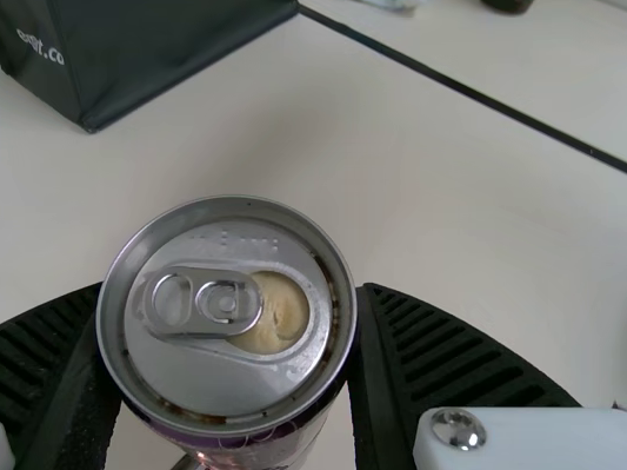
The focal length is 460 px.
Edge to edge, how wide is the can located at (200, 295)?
around 60mm
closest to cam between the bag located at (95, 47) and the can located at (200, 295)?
the can
